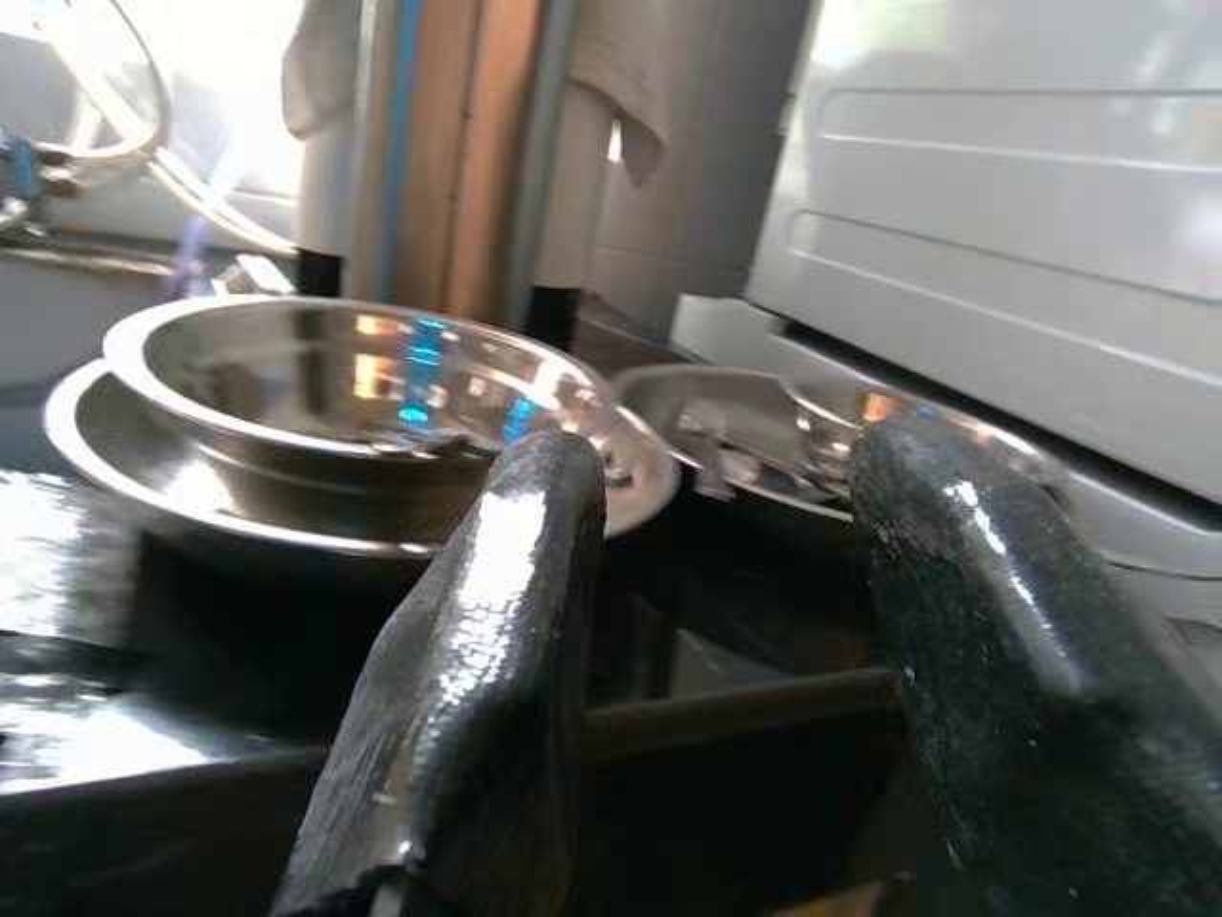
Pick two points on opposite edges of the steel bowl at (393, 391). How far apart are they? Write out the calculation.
Real size: about 13.9 cm
Edges: (125, 382), (614, 399)
Size in the image = sqrt((614 - 125)^2 + (399 - 382)^2) = 489 px
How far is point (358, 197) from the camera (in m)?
0.41
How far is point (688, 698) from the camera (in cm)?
20.0
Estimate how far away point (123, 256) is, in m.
0.52
